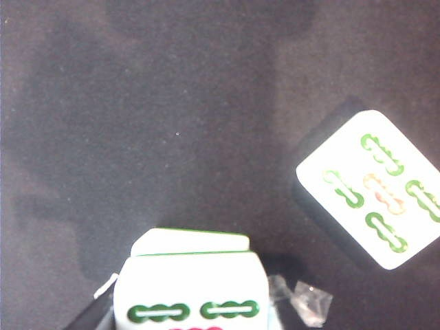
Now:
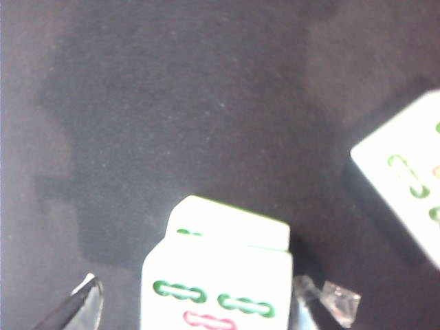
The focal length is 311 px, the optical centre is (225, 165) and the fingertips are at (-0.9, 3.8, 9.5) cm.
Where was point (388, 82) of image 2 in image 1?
[323, 105]
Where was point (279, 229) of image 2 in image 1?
[240, 241]
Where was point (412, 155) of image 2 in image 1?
[344, 169]
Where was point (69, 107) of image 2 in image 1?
[32, 145]
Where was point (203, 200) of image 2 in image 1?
[167, 230]
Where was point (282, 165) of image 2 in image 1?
[237, 185]
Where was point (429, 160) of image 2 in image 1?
[359, 173]
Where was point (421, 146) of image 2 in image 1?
[351, 161]
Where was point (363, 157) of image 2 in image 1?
[305, 173]
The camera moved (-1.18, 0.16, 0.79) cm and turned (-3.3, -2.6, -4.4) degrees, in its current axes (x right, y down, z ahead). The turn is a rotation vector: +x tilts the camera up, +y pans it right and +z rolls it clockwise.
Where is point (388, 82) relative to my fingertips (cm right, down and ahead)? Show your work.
Match in image 1: (323, 105)
Lens distortion: small
With the camera's turn undone = (323, 105) rotated by (3.3, 2.6, 4.4) degrees = (345, 94)
Disparity in x = 345 - 388 = -43 px
Pixels from centre = 345 - 225 = 120 px
Depth = (focal length * move right - pixels from centre * move ahead) / disparity = (311 * (-1.18) - 120 * 0.79) / (-43) = (-366.98 - 94.8) / (-43) = -461.78 / (-43) = 10.7 cm
Right of the camera = (x - centre x) * depth / focal length = (388 - 225) * 10.7 / 311 = 5.6 cm
Down from the camera = (y - centre y) * depth / focal length = (82 - 165) * 10.7 / 311 = -2.9 cm
From the fingertips = (right, down, depth) - fingertips = (5.6, -2.9, 10.7) - (-0.9, 3.8, 9.5) = (6.5, -6.7, 1.2) cm
Would the fingertips close on that exact spot? no
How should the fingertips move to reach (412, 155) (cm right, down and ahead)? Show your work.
Match in image 1: (344, 169)
Lens distortion: small
With the camera's turn undone = (344, 169) rotated by (3.3, 2.6, 4.4) degrees = (360, 161)
Disparity in x = 360 - 412 = -52 px
Pixels from centre = 360 - 225 = 135 px
Depth = (focal length * move right - pixels from centre * move ahead) / disparity = (311 * (-1.18) - 135 * 0.79) / (-52) = (-366.98 - 106.65) / (-52) = -473.63 / (-52) = 9.1 cm
Right of the camera = (x - centre x) * depth / focal length = (412 - 225) * 9.1 / 311 = 5.5 cm
Down from the camera = (y - centre y) * depth / focal length = (155 - 165) * 9.1 / 311 = -0.3 cm
From the fingertips = (right, down, depth) - fingertips = (5.5, -0.3, 9.1) - (-0.9, 3.8, 9.5) = (6.4, -4.1, -0.4) cm
Would the fingertips close on that exact spot? no
